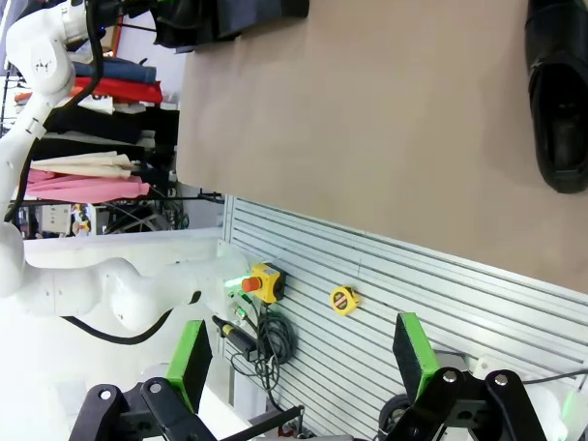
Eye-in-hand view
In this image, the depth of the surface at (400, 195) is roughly 48 centimetres.
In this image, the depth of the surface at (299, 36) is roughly 60 centimetres.
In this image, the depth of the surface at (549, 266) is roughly 33 centimetres.
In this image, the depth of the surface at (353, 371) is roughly 74 centimetres.
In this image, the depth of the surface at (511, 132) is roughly 36 centimetres.
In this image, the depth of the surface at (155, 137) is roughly 177 centimetres.
